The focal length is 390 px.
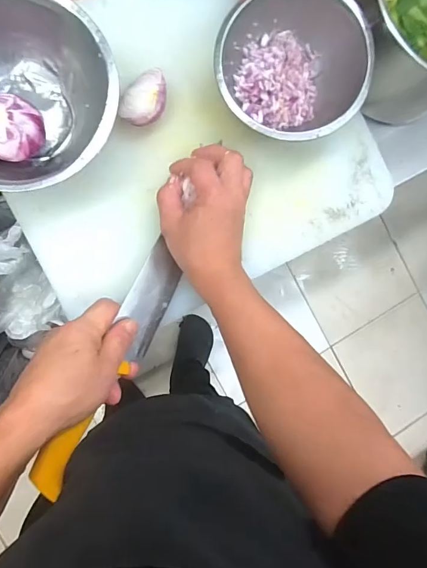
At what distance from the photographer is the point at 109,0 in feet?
1.31

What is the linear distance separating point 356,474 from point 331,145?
1.081ft

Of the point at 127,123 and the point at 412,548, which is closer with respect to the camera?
the point at 412,548

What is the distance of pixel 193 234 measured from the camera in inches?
13.66

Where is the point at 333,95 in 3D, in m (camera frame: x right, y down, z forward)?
(0.129, -0.205, 0.423)

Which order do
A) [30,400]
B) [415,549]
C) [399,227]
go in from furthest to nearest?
[399,227], [30,400], [415,549]

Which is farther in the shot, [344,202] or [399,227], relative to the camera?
[399,227]

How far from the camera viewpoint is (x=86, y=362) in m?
0.30

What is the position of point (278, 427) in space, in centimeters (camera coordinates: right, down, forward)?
(5.0, 11.1, 30.0)

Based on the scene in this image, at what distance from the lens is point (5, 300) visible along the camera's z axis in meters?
0.77

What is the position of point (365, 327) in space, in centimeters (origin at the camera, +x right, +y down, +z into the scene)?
(54.5, 15.5, 140.6)

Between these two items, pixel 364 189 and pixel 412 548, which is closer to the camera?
pixel 412 548

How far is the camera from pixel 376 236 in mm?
1408

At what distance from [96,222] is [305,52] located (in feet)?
0.95

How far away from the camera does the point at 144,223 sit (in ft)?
1.32

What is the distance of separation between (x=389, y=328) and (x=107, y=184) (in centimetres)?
129.1

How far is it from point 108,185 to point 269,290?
3.348 feet

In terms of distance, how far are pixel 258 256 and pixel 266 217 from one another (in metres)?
0.04

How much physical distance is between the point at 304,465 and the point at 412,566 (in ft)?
0.27

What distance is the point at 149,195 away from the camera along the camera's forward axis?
1.318 feet

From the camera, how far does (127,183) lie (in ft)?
1.31

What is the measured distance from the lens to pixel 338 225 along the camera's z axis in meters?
0.43

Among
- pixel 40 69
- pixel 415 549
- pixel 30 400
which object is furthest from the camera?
pixel 40 69
